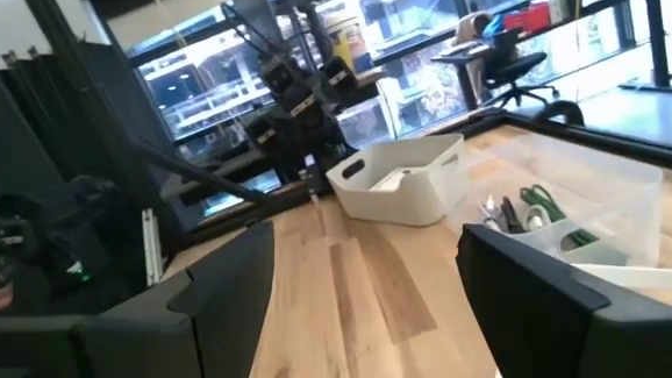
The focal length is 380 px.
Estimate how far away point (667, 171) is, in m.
0.419
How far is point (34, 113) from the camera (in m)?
2.297
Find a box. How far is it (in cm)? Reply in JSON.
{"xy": [388, 179], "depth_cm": 63.5}
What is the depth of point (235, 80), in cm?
344.5
